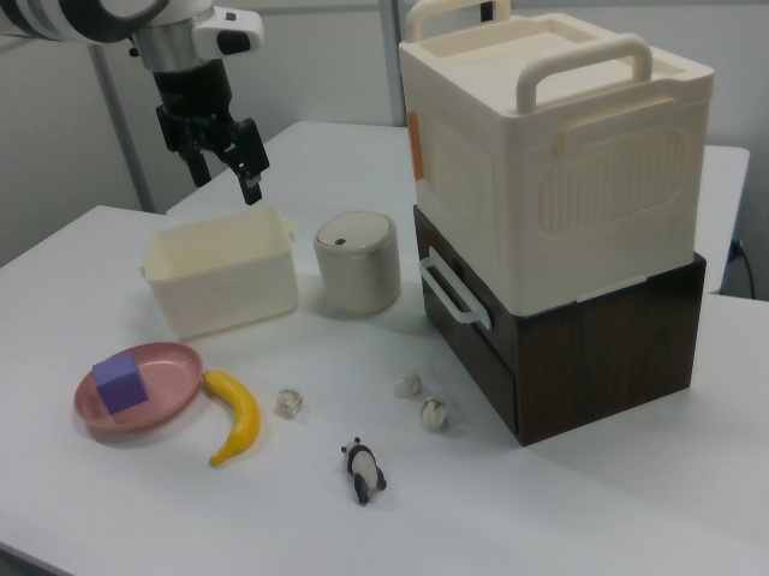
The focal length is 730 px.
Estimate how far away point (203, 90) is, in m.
0.767
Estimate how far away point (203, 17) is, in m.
0.730
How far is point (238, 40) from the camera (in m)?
0.742
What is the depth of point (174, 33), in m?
0.719
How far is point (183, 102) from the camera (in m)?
0.770
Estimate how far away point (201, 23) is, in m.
0.728
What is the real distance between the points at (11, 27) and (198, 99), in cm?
18.2
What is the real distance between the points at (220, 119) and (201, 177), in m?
0.125
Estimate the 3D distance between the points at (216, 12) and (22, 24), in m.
0.186
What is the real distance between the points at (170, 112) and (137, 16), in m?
0.146
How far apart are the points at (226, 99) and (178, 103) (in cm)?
5.2
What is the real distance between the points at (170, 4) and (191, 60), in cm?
5.8
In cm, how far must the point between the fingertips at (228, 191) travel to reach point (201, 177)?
4.5
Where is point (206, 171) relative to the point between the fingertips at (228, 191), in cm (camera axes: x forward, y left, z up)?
1.9, 3.2, 2.8
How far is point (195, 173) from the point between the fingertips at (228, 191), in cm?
4.9
